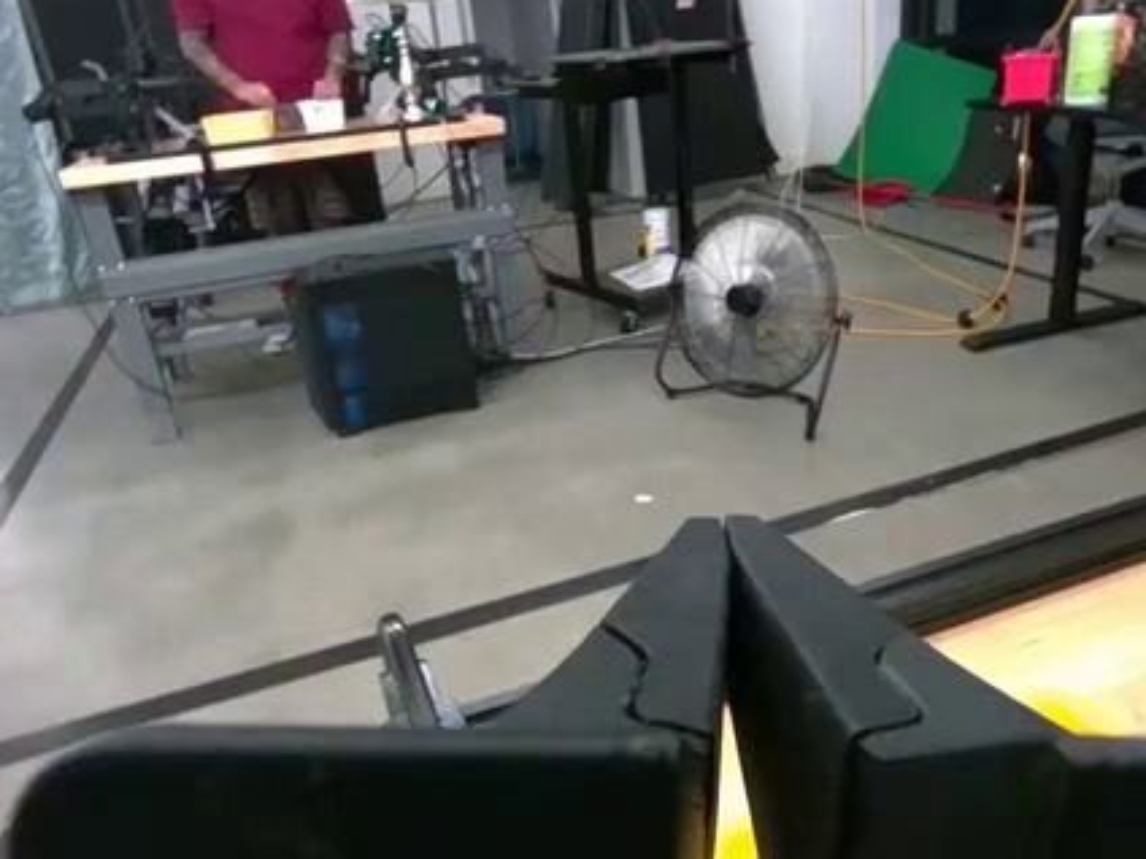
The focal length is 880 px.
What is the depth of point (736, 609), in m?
0.09
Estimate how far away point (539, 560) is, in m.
1.89
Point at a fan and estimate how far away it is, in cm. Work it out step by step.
Position in the image: (755, 317)
Opposite edges: (734, 391), (787, 210)
Apparent span = sqrt((787 - 734)**2 + (391 - 210)**2) = 189 px
Actual span ~ 50.6 cm
Distance from the camera = focal length * actual span / apparent span = 880 * 50.6 / 189 = 235.6 cm
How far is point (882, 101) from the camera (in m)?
4.64
